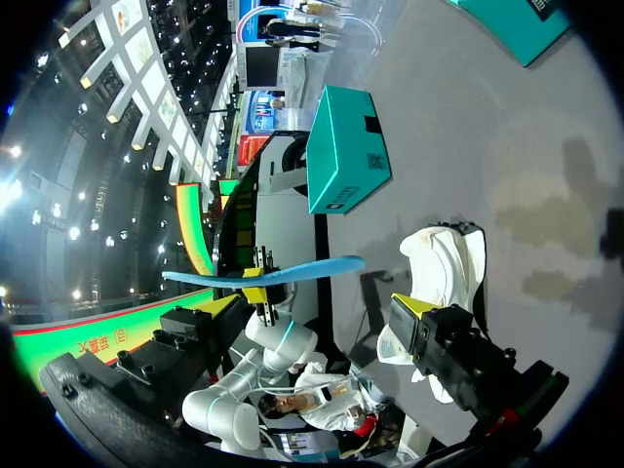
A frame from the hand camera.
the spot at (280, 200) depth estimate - 274.4cm
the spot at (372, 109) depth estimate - 51.1cm
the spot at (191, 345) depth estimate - 5.8cm
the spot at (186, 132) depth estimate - 582.9cm
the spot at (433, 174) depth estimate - 32.7cm
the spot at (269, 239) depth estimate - 260.3cm
